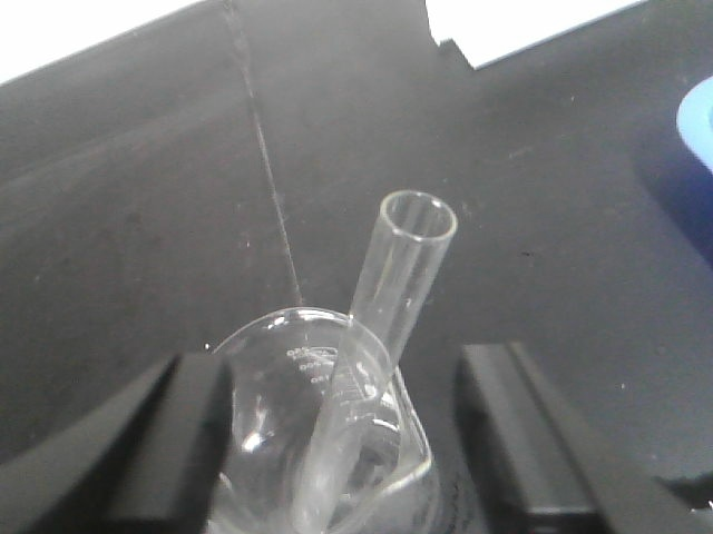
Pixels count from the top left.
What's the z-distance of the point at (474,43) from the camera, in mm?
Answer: 371 mm
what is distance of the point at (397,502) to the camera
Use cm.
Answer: 24.4 cm
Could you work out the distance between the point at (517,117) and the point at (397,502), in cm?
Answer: 24.1 cm
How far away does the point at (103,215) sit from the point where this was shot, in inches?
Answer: 16.7 in
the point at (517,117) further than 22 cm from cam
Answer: yes
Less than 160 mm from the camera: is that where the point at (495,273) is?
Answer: no
